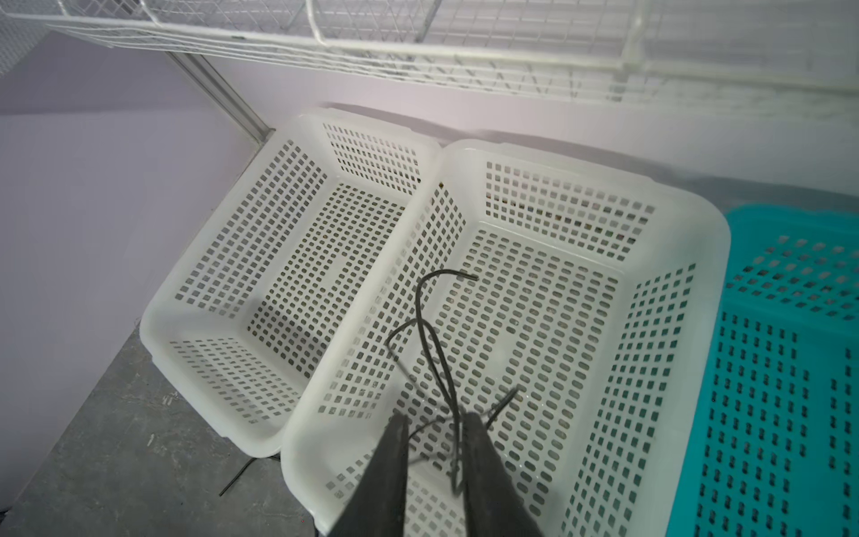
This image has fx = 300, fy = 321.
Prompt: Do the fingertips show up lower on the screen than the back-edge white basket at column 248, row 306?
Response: Yes

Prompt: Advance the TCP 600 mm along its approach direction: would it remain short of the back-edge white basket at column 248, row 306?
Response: No

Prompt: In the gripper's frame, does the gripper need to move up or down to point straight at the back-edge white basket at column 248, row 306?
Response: Down

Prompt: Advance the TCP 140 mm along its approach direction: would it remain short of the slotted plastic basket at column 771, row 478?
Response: No

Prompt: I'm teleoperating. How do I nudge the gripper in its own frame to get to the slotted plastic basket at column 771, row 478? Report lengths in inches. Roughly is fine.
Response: Right by 11 in / down by 7 in / forward by 3 in

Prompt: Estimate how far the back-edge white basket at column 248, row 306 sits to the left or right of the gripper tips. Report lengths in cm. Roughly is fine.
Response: Left by 27 cm

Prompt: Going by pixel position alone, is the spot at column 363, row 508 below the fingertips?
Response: Yes

